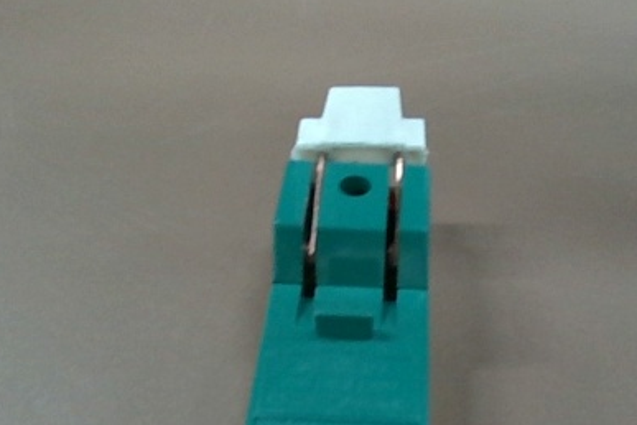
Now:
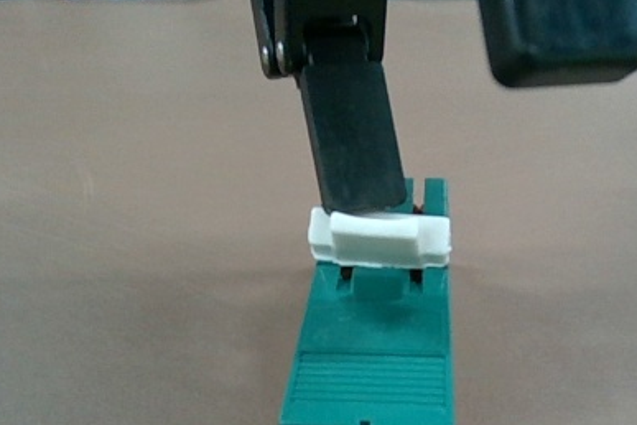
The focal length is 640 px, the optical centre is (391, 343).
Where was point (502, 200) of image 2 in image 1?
[496, 143]
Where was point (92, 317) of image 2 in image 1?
[21, 316]
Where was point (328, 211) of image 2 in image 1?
moved
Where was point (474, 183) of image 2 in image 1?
[464, 117]
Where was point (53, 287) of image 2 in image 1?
out of view
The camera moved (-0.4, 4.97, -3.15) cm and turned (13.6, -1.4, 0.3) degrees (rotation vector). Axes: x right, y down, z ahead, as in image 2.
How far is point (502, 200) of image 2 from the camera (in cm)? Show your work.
In image 1: (496, 143)
Lens distortion: small
Without the rotation = (496, 143) rotated by (-13.6, 1.4, -0.3) degrees = (507, 300)
Shift in y = 300 - 200 = 100 px
Pixels from centre = 300 - 343 = -43 px
Depth = (focal length * move down - pixels from centre * move ahead) / shift = (640 * 4.97 - (-43) * (-3.15)) / 100 = (3180.8 - 135.45) / 100 = 3045.35 / 100 = 30.5 cm
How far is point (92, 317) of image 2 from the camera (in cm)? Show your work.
In image 1: (21, 316)
Lens distortion: small
Without the rotation = (21, 316) rotated by (-13.6, 1.4, -0.3) degrees = (35, 471)
Shift in y = 471 - 317 = 154 px
Pixels from centre = 471 - 343 = 128 px
Depth = (focal length * move down - pixels from centre * move ahead) / shift = (640 * 4.97 - 128 * (-3.15)) / 154 = (3180.8 - (-403.2)) / 154 = 3584 / 154 = 23.3 cm
